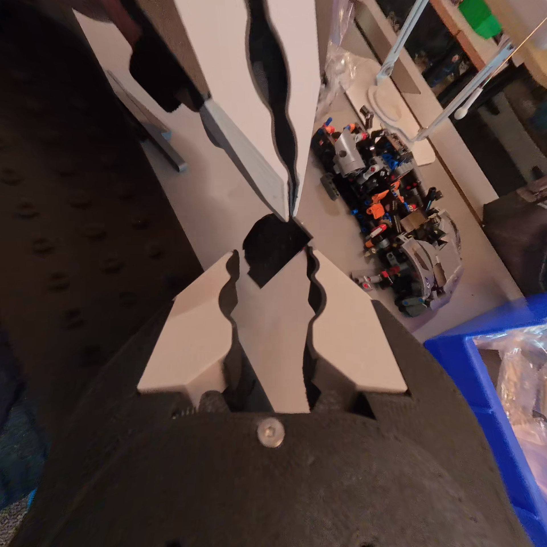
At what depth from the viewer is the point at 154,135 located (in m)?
0.185

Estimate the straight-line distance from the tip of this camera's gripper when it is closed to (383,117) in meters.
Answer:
0.361

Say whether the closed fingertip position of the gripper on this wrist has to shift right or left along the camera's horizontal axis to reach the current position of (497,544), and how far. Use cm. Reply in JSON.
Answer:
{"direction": "right", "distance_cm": 3.5}

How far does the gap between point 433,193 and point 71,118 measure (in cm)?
32.9

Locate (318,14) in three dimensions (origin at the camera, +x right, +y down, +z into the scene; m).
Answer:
(0.019, -0.110, 0.097)

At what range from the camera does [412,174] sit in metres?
0.282

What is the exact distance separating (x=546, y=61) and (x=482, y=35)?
1.903 meters

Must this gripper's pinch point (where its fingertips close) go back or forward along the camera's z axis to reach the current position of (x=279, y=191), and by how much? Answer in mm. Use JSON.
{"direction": "back", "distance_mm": 38}

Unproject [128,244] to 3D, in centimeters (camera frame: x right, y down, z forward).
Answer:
(-8.9, -1.7, 14.0)

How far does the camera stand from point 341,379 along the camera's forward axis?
6.5 centimetres

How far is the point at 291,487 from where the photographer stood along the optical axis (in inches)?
1.65

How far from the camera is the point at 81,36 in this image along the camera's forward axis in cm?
16.9

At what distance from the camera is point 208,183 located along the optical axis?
0.201 metres

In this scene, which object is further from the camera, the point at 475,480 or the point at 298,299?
the point at 298,299

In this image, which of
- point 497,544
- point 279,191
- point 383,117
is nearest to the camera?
point 497,544

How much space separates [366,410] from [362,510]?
0.080 ft

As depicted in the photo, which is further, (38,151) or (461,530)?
(38,151)

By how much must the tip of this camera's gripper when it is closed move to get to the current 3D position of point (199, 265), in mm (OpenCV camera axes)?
(-51, 9, 5)

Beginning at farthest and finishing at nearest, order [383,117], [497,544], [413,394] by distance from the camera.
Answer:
[383,117] > [413,394] > [497,544]

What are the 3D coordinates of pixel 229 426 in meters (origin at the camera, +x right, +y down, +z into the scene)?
(-0.010, 0.033, 0.050)

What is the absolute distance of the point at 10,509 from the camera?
482 millimetres

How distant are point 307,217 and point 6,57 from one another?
0.236m

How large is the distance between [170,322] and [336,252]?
0.639ft

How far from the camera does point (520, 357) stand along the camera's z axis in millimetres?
233

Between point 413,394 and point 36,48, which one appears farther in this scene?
point 36,48

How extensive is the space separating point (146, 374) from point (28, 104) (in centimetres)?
18.8

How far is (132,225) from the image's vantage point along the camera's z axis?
0.473 ft
